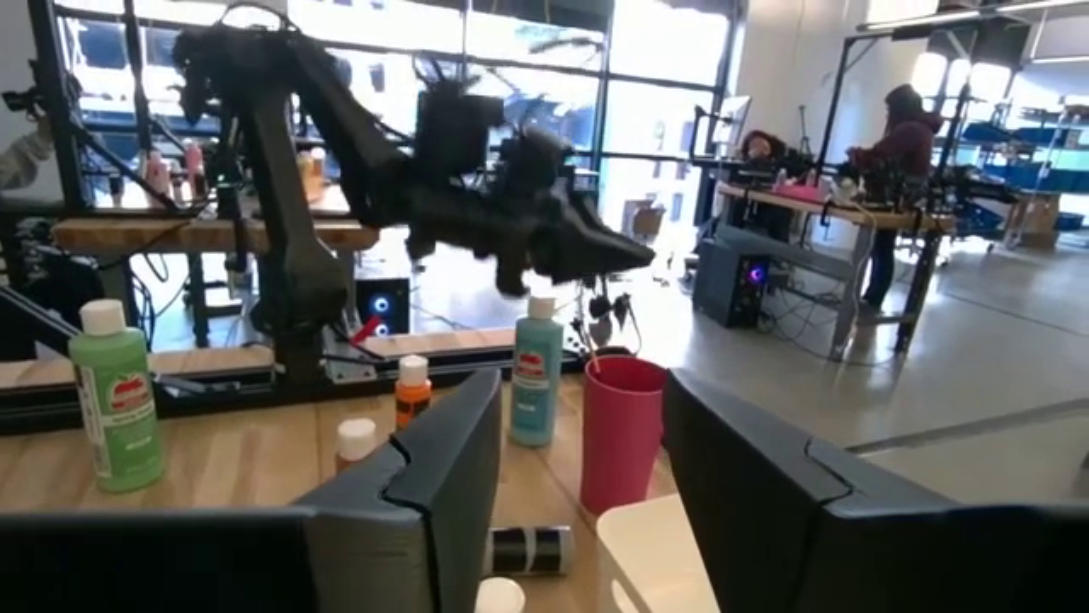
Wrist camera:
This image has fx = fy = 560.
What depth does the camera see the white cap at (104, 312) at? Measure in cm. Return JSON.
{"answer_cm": 43.6}
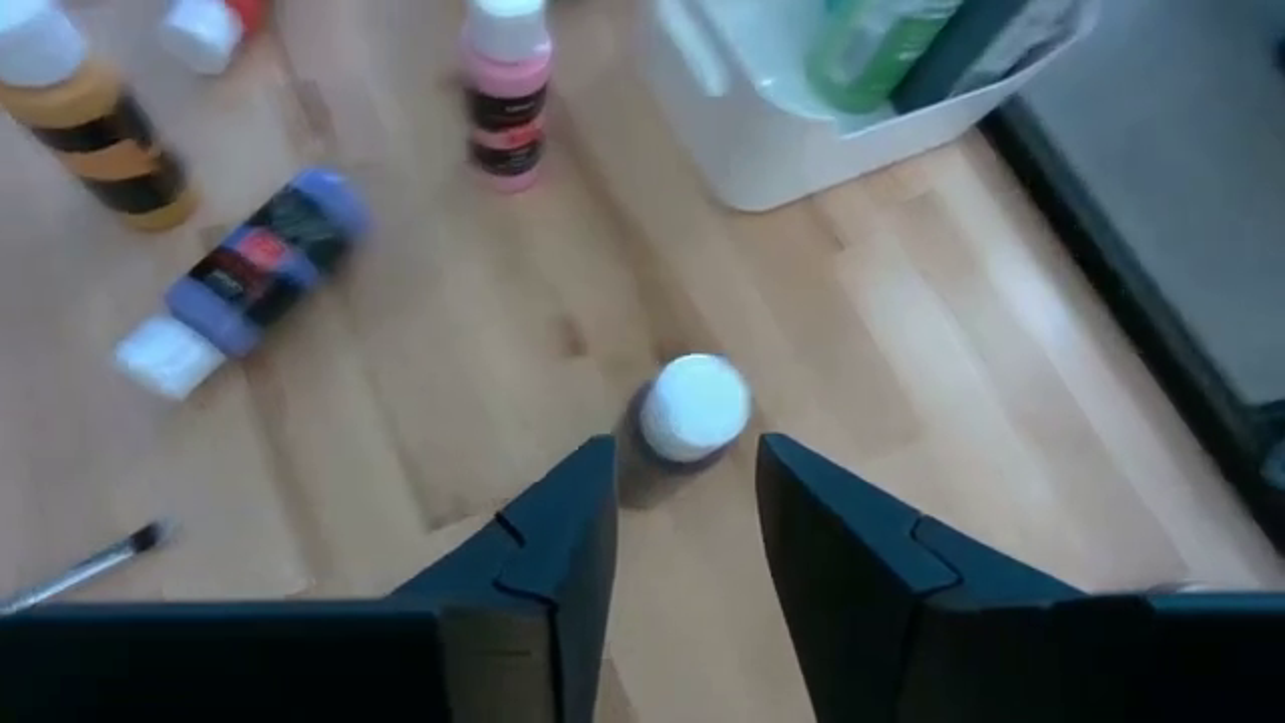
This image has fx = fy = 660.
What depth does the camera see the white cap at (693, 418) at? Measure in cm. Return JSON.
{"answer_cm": 17.7}
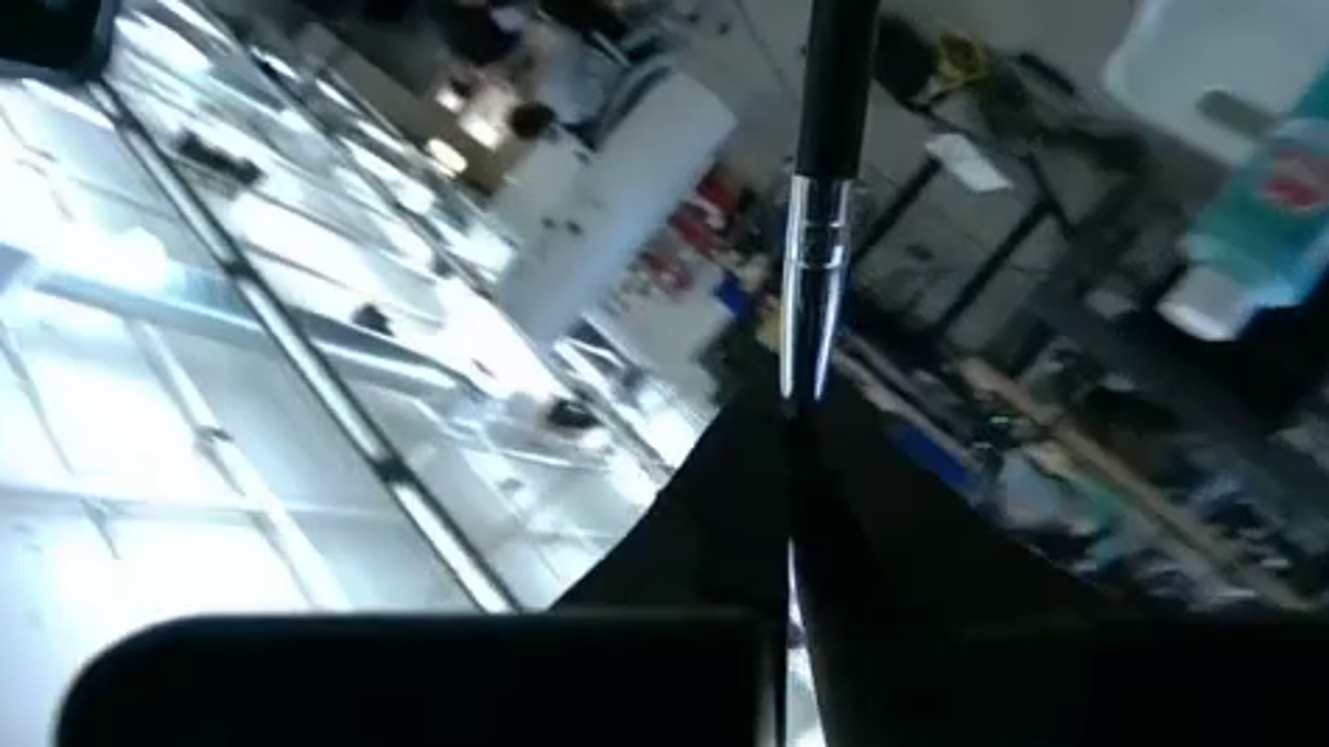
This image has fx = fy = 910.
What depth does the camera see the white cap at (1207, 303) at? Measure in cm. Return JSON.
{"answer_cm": 38.1}
